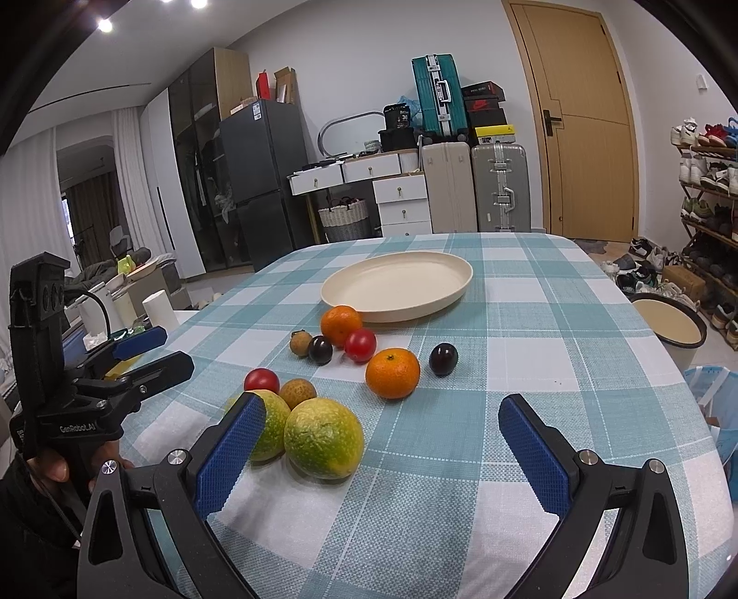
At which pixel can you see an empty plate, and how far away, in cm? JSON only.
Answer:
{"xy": [398, 285], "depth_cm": 40.4}

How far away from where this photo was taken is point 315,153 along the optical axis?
2288 mm

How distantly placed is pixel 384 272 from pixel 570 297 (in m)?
0.28

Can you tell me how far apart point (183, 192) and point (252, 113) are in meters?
1.53

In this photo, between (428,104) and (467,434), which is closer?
(467,434)

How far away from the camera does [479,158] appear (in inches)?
62.49

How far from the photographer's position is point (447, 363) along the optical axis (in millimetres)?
224

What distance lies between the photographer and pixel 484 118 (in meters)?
1.58

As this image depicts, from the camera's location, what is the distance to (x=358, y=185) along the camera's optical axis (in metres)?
2.17

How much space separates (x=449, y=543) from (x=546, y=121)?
3.11 m

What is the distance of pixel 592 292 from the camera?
30.4 centimetres

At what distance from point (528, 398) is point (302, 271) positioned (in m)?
0.50

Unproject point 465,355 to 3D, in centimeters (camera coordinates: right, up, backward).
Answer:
(7.6, -3.4, -24.9)

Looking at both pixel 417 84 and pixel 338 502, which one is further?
pixel 417 84

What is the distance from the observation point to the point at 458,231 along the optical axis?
6.102 ft

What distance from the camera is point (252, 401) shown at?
0.320ft

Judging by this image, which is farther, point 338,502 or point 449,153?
point 449,153

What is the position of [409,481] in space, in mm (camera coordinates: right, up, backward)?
(17, -99, -151)
